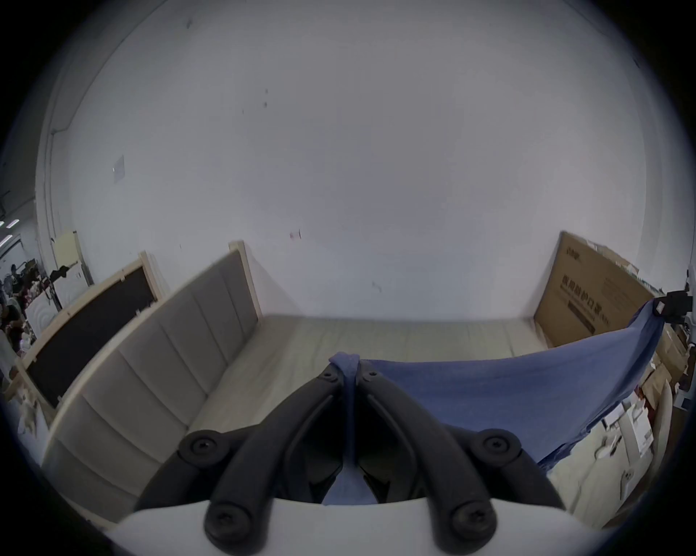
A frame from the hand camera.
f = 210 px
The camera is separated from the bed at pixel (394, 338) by 81 cm.
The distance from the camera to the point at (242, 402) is 54 cm.
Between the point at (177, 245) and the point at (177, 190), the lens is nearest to the point at (177, 190).
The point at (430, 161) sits 61 cm from the camera.
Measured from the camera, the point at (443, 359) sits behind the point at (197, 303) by 14 cm.
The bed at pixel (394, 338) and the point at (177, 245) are 122 cm apart.
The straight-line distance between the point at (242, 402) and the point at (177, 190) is 101 cm.
